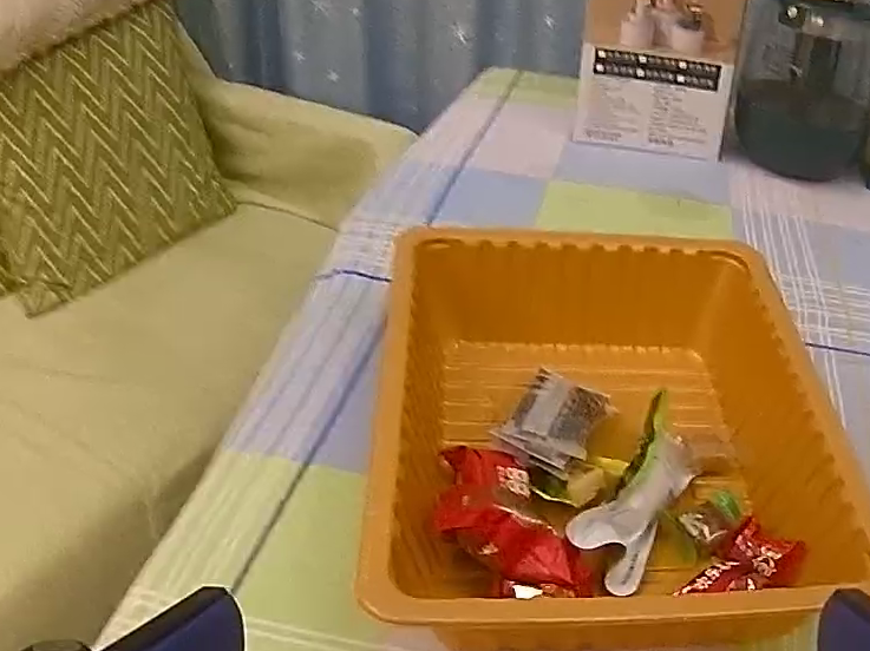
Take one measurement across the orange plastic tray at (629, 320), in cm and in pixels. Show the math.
Actual span ≈ 21.3 cm
Opposite edges: (373, 437), (851, 450)
Apparent span = √((851 − 373)² + (450 − 437)²) = 478 px
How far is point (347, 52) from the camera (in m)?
1.320
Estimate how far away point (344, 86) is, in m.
1.360
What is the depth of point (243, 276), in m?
1.162
